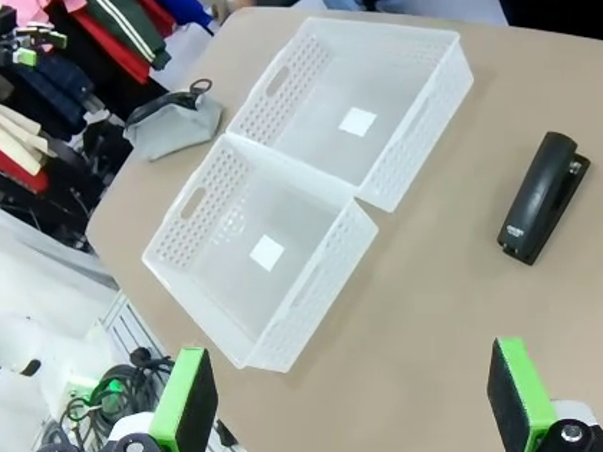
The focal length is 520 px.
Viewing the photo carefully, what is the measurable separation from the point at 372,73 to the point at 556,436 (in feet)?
2.16

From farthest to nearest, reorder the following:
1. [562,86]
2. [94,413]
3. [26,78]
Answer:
[26,78] > [94,413] > [562,86]

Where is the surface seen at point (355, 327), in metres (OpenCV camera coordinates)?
(0.055, 0.107, 0.538)

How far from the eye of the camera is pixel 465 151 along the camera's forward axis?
1.792ft

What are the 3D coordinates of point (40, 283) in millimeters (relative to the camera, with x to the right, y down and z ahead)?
(-1076, 241, 1963)

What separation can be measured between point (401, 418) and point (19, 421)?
6.940 ft

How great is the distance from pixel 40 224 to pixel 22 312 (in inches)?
35.21

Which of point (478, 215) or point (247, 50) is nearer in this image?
point (478, 215)

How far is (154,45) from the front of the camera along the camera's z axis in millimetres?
1879

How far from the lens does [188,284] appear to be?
69.5 cm

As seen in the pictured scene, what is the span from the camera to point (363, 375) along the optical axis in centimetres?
50.7

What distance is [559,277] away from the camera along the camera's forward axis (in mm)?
423

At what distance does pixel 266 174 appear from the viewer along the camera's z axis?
745mm

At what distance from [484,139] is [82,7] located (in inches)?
65.75

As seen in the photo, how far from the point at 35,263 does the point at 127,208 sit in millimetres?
1273

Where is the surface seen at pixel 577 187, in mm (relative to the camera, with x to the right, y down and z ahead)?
(261, -35, 445)

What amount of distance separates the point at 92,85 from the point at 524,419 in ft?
6.85

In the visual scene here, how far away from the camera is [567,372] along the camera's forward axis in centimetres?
38.3

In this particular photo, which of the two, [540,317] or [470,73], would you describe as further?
[470,73]

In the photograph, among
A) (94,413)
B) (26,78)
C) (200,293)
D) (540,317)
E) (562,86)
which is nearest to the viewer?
(540,317)

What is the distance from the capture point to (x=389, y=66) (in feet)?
2.23

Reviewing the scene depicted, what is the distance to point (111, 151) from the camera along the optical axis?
352.7cm

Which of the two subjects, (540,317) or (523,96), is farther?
(523,96)
